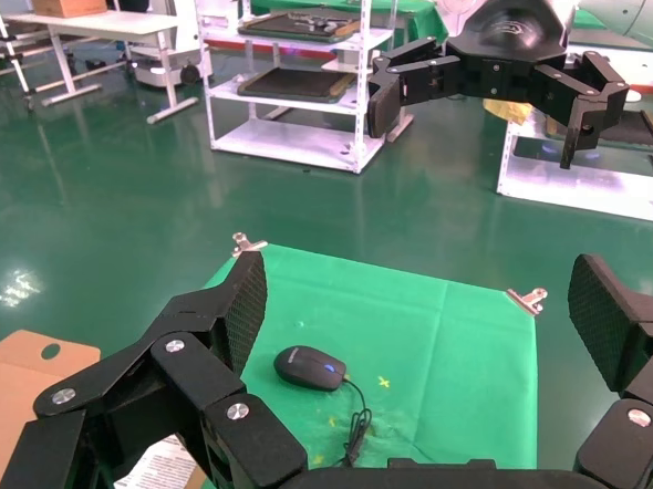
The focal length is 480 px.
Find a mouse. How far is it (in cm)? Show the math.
Location: (307, 367)
Opposite edges: (277, 357), (342, 379)
Size in the image = √((342 - 277)² + (379 - 357)²) = 69 px
Real size ≈ 9.9 cm
Depth = focal length × real size / size in the image = 480 × 9.9 / 69 = 68.9 cm
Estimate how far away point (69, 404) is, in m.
0.089
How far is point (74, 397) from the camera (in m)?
0.091
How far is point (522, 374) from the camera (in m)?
0.731
